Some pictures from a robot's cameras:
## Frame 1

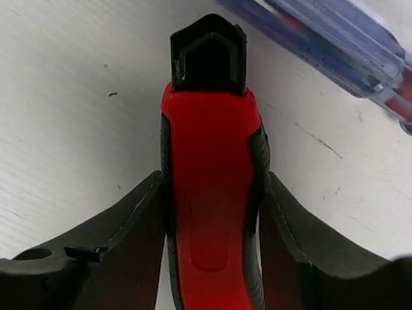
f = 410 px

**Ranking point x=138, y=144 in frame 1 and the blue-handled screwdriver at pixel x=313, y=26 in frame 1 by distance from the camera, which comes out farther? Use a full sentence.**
Depth comparison of point x=138, y=144 in frame 1 and the blue-handled screwdriver at pixel x=313, y=26 in frame 1: the farther is point x=138, y=144 in frame 1.

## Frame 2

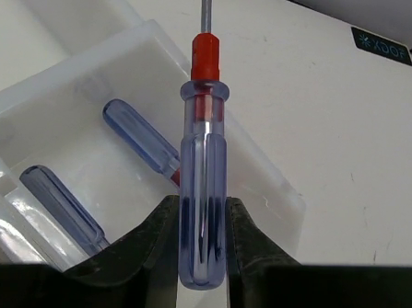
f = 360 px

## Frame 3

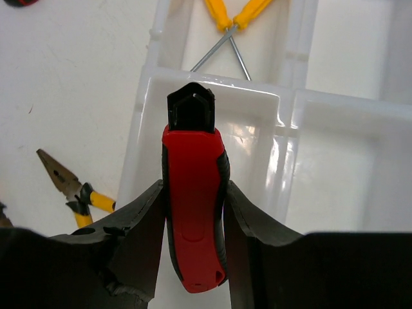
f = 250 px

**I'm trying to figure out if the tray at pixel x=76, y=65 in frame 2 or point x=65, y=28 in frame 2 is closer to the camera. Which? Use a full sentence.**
From the camera's viewpoint, the closer of the tray at pixel x=76, y=65 in frame 2 and point x=65, y=28 in frame 2 is the tray at pixel x=76, y=65 in frame 2.

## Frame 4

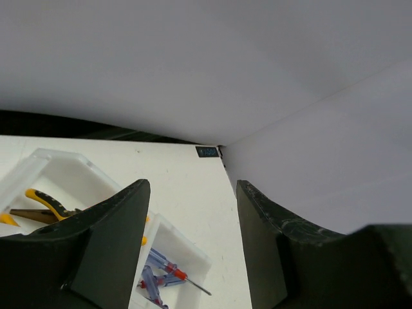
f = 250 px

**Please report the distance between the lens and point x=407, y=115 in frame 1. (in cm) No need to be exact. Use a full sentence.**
The z-distance from the camera to point x=407, y=115 in frame 1 is 11 centimetres.

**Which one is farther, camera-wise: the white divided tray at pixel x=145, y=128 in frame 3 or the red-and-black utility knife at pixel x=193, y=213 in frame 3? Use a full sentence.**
Of the white divided tray at pixel x=145, y=128 in frame 3 and the red-and-black utility knife at pixel x=193, y=213 in frame 3, the more remote from the camera is the white divided tray.

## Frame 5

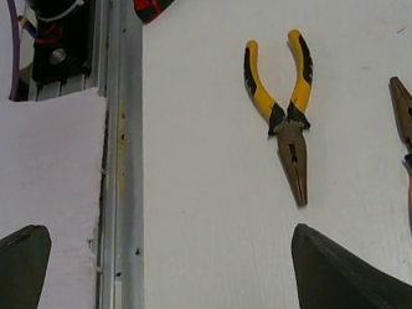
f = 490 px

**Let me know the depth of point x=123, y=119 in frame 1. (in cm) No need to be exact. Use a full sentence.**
The scene depth at point x=123, y=119 in frame 1 is 14 centimetres.

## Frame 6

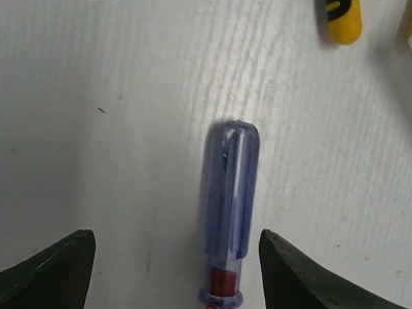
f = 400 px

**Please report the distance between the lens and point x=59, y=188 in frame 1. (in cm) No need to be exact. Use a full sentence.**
Point x=59, y=188 in frame 1 appears at a camera distance of 16 centimetres.

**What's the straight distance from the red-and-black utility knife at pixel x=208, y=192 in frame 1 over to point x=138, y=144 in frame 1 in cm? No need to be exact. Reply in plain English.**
Straight-line distance, the red-and-black utility knife at pixel x=208, y=192 in frame 1 to point x=138, y=144 in frame 1: 4 centimetres.

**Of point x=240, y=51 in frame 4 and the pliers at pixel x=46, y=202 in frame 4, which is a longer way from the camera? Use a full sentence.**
For point x=240, y=51 in frame 4 versus the pliers at pixel x=46, y=202 in frame 4, the deeper object is point x=240, y=51 in frame 4.

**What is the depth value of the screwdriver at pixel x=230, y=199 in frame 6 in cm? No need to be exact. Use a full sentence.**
The distance from the camera to the screwdriver at pixel x=230, y=199 in frame 6 is 17 centimetres.

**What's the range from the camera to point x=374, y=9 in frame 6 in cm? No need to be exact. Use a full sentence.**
From the lens, point x=374, y=9 in frame 6 is about 19 centimetres away.

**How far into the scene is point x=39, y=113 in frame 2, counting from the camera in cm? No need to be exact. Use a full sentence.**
Point x=39, y=113 in frame 2 appears at a camera distance of 17 centimetres.

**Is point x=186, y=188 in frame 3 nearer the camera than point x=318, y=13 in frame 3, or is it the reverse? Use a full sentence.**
Looking at point x=186, y=188 in frame 3 and point x=318, y=13 in frame 3, what sits nearer the lens is point x=186, y=188 in frame 3.

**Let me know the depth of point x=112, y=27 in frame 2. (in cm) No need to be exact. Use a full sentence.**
Point x=112, y=27 in frame 2 sits 22 centimetres from the camera.

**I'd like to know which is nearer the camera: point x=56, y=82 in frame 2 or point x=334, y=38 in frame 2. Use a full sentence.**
In the comparison between point x=56, y=82 in frame 2 and point x=334, y=38 in frame 2, the closer to the camera is point x=56, y=82 in frame 2.

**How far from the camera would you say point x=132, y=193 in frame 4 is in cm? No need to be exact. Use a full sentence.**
Point x=132, y=193 in frame 4 lies at roughly 12 centimetres from the camera.

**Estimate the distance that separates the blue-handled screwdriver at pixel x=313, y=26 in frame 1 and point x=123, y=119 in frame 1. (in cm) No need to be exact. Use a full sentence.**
Measured in 3D, the distance from the blue-handled screwdriver at pixel x=313, y=26 in frame 1 to point x=123, y=119 in frame 1 is 7 centimetres.

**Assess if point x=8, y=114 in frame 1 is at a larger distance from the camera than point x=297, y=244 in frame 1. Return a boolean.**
True

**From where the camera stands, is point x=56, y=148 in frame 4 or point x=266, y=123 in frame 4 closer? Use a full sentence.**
Comparing how far point x=56, y=148 in frame 4 and point x=266, y=123 in frame 4 are from the camera, the nearer is point x=56, y=148 in frame 4.

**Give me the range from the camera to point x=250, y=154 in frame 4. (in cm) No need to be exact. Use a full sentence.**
The picture puts point x=250, y=154 in frame 4 at a depth of 79 centimetres.

